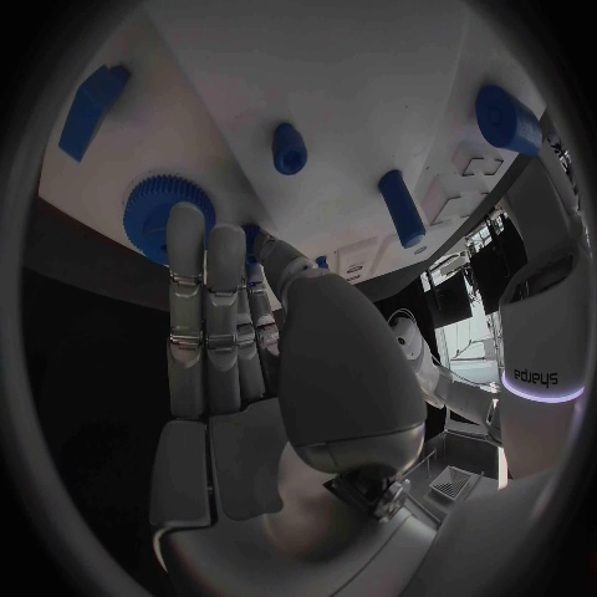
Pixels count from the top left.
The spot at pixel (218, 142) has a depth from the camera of 62 mm.
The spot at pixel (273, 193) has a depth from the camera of 83 mm.
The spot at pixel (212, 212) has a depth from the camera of 92 mm.
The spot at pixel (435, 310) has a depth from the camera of 1279 mm.
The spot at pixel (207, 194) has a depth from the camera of 85 mm.
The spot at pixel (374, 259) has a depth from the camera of 236 mm.
